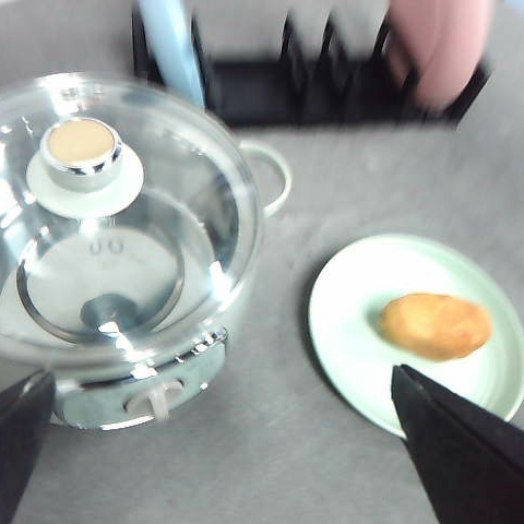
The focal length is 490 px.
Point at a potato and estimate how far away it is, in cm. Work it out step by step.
Location: (438, 326)
Edges: (431, 358), (439, 295)
Size in pixels = √((439 − 431)² + (358 − 295)²) = 64 px
Physical size ≈ 5.6 cm
Distance from the camera = focal length × physical size ÷ size in pixels = 490 × 5.6 ÷ 64 = 42.9 cm
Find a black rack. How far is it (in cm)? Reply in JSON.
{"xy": [289, 90], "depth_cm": 63.7}
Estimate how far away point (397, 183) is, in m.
0.59
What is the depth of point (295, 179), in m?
0.57
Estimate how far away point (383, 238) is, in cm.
51.7
